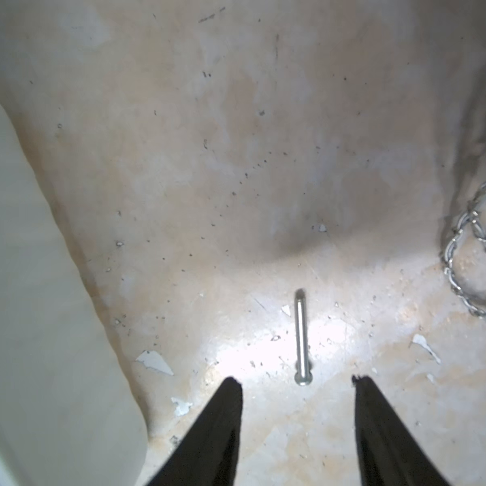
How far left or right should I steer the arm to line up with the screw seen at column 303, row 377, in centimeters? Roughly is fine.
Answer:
Approximately 1 centimeter to the right.
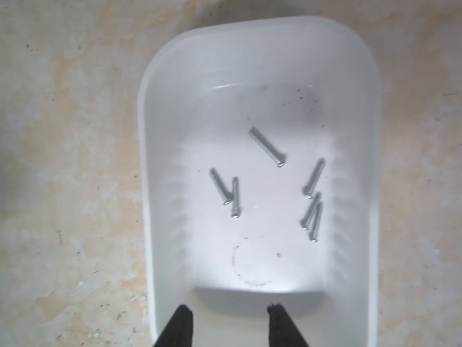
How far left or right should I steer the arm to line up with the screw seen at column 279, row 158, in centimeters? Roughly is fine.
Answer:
Approximately 6 centimeters to the right.
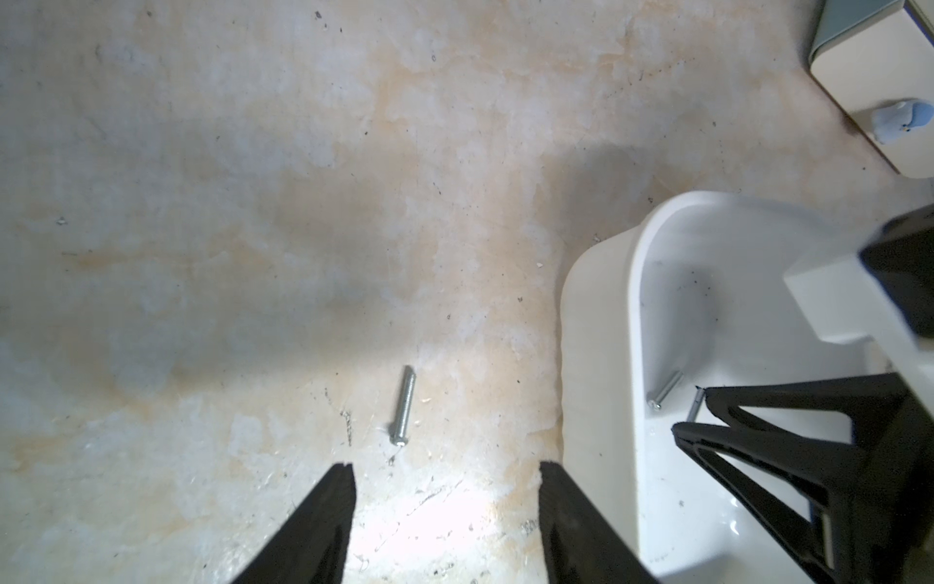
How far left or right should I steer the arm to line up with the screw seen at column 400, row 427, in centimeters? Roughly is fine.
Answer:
Approximately 3 centimeters to the left.
